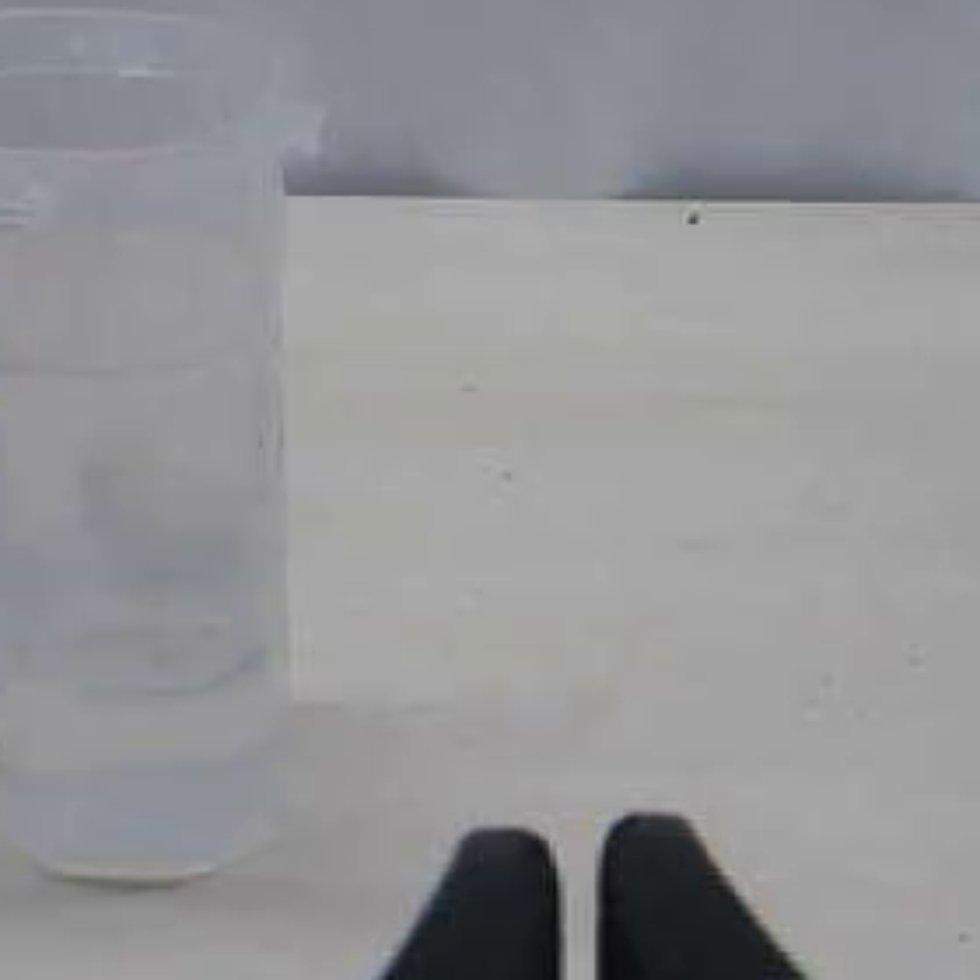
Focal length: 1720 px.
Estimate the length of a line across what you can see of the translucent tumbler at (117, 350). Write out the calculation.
True size ≈ 18.7 cm
Endpoints: (28, 12), (248, 844)
Apparent size = √((248 - 28)² + (844 - 12)²) = 861 px
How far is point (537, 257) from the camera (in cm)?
68.0
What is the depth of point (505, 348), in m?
0.61
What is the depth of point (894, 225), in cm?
71.8
